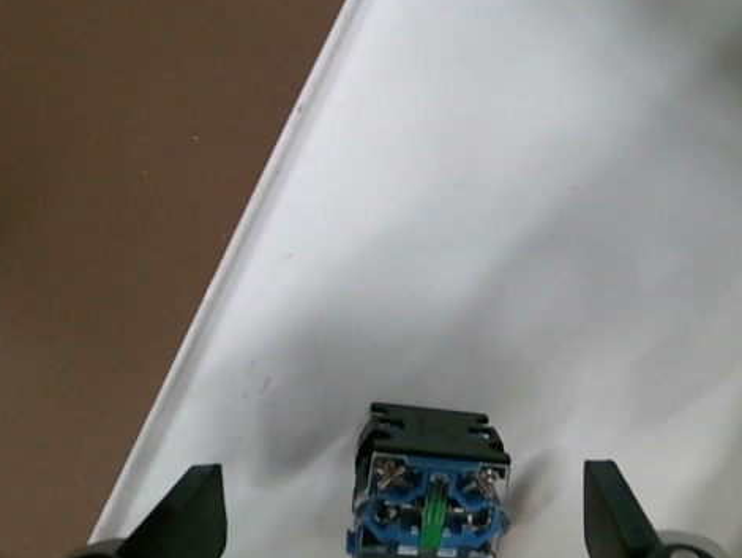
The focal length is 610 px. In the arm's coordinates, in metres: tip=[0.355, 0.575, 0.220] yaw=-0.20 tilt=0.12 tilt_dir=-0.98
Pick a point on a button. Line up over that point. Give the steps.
Button: pixel (431, 525)
Going straight down, the gripper lands at: (404, 471)
Error right in the image ~ 0.005 m
Error up in the image ~ -0.001 m
Image right, in the arm's axes = (cos(yaw), sin(yaw)) = (cos(-0.20), sin(-0.20)) = (0.980, -0.199)
Image up, in the arm's axes = (-sin(yaw), cos(yaw)) = (0.199, 0.980)
Move = error right * image right + error up * image up = 0.005 * (0.980, -0.199) + (-0.001) * (0.199, 0.980) = (0.005, -0.002) m
Goal = tip + move = (0.355, 0.575) + (0.005, -0.002) = (0.360, 0.573) m
Distance to move = sqrt(0.005**2 + (-0.002)**2) = 0.005 m
Lined up already (within 0.02 m)? 0.005 < 0.02, so yes
